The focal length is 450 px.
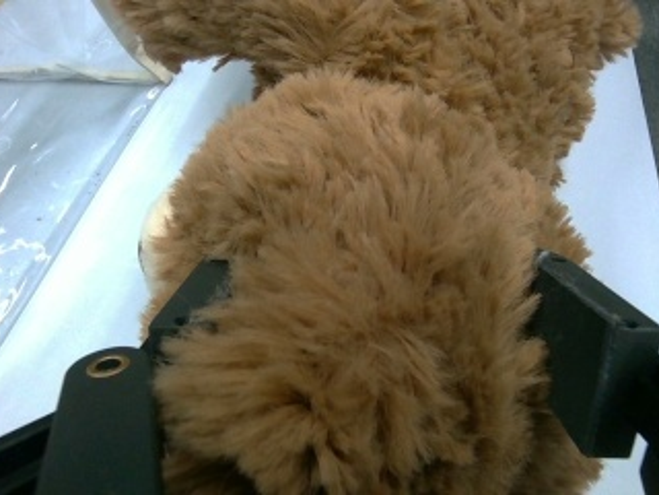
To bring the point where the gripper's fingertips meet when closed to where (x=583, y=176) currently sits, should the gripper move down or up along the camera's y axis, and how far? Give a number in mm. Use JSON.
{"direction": "up", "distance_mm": 43}

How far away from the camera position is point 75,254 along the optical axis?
242mm

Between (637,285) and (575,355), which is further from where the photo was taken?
(637,285)

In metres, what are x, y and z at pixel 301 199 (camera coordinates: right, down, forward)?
(-0.005, -0.009, 0.081)

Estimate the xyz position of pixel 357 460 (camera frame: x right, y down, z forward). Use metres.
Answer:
(0.004, 0.031, 0.065)

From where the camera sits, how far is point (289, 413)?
66 mm

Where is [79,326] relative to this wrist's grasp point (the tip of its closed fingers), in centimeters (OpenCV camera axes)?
(-13.4, 3.1, 10.5)

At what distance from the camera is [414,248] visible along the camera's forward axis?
7.7 cm

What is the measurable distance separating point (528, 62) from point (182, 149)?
0.204 metres

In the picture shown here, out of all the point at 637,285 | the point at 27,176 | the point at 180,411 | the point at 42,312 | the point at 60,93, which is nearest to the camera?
the point at 180,411

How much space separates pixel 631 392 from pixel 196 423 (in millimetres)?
66

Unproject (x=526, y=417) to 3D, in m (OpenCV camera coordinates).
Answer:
(0.035, 0.031, 0.079)

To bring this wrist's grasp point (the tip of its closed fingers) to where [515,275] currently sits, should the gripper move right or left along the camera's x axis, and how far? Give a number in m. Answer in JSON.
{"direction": "right", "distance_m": 0.021}

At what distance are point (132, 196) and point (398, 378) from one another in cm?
23.1

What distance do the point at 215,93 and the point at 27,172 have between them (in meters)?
0.126

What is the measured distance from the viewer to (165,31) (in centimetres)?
14.9

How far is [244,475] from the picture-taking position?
0.212ft

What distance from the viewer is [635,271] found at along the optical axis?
0.191 meters

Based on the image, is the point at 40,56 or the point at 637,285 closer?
the point at 637,285

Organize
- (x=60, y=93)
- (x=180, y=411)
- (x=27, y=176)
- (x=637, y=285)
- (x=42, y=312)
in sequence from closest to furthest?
(x=180, y=411)
(x=637, y=285)
(x=42, y=312)
(x=27, y=176)
(x=60, y=93)

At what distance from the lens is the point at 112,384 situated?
0.062m

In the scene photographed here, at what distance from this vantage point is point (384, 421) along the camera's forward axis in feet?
0.222

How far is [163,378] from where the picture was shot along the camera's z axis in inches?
2.60

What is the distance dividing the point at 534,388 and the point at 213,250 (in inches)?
2.60

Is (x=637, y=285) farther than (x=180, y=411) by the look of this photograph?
Yes

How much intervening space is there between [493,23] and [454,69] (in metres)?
0.023

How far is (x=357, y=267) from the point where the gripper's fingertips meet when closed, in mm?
39
